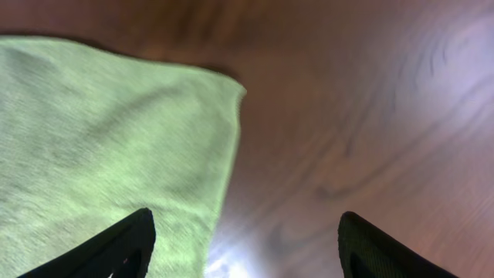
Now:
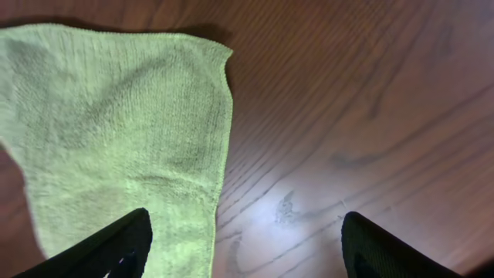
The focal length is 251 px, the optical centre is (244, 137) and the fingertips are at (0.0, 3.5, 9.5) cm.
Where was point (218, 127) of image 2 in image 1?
[222, 157]
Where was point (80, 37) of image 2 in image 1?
[96, 57]
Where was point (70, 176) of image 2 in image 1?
[52, 199]
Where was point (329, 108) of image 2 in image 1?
[314, 147]
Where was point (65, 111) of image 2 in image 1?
[63, 127]
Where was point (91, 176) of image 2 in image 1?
[75, 201]
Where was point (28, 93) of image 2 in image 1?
[25, 104]
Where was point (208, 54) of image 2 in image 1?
[221, 89]
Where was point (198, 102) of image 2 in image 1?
[205, 133]
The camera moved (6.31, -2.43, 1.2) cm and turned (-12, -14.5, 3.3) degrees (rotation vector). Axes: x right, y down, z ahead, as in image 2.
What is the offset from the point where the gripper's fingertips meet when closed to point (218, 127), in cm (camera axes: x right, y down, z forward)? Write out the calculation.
In image 1: (222, 157)
Lens distortion: small
With the camera's turn undone = (222, 157) rotated by (12, 14.5, -3.3) degrees = (286, 103)
Disparity in x = 286 - 218 = 68 px
Pixels from centre = 286 - 244 = 42 px
Depth = (focal length · move right - pixels from centre · move ahead) / disparity = (251 · 6.31 - 42 · 1.2) / 68 = (1583.81 - 50.4) / 68 = 1533.41 / 68 = 22.6 cm
Right of the camera = (x - centre x) · depth / focal length = (218 - 244) · 22.6 / 251 = -2.3 cm
Down from the camera = (y - centre y) · depth / focal length = (127 - 137) · 22.6 / 251 = -0.9 cm
Offset = (right, down, depth) - fingertips = (-2.3, -0.9, 22.6) - (0.0, 3.5, 9.5) = (-2.3, -4.4, 13.1) cm
Between the fingers? no
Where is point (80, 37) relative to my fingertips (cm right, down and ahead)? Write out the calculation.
In image 1: (96, 57)
Lens distortion: small
With the camera's turn undone = (96, 57) rotated by (12, 14.5, -3.3) degrees = (158, 14)
Disparity in x = 158 - 80 = 78 px
Pixels from centre = 158 - 244 = -86 px
Depth = (focal length · move right - pixels from centre · move ahead) / disparity = (251 · 6.31 - (-86) · 1.2) / 78 = (1583.81 - (-103.2)) / 78 = 1687.01 / 78 = 21.6 cm
Right of the camera ≈ -14.3 cm
Down from the camera ≈ -8.7 cm
Offset = (right, down, depth) - fingertips = (-14.3, -8.7, 21.6) - (0.0, 3.5, 9.5) = (-14.3, -12.2, 12.1) cm
Between the fingers? no
